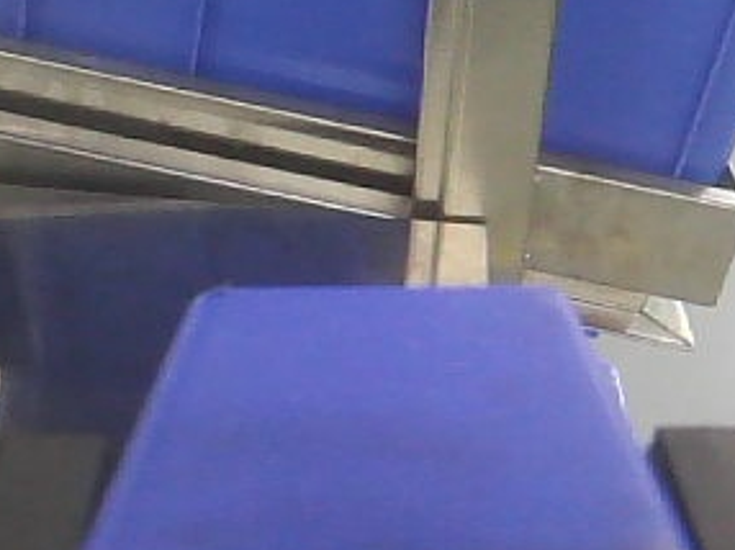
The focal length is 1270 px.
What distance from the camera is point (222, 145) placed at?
0.739 metres

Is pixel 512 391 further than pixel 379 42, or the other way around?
pixel 379 42

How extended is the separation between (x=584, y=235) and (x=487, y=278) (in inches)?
3.97

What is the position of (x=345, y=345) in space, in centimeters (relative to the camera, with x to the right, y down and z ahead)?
(-0.2, 0.6, 11.1)

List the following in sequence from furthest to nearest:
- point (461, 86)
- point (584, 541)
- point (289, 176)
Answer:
point (289, 176) → point (461, 86) → point (584, 541)

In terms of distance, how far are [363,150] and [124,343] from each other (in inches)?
8.36

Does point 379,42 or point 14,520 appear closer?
point 14,520

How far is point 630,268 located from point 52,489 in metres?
0.691

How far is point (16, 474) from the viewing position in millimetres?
104

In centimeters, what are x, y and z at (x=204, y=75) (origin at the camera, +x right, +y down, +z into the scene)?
(-9.6, -11.7, 74.3)

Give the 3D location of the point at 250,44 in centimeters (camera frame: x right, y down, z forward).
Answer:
(-6.8, -13.4, 73.5)

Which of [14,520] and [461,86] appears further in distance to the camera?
[461,86]

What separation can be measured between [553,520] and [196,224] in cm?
60.3

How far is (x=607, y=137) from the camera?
75.5 cm

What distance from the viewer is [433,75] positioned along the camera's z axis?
2.213 feet

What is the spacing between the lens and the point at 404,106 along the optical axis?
74.9 centimetres

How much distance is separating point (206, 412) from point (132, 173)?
0.620m

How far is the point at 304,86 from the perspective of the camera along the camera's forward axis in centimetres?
74.6

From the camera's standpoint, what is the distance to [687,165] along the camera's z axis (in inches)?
30.06

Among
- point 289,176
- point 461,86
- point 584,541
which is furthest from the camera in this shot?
point 289,176

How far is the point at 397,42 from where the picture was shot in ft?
2.394

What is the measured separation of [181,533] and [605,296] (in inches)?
28.68

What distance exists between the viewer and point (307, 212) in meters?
0.704
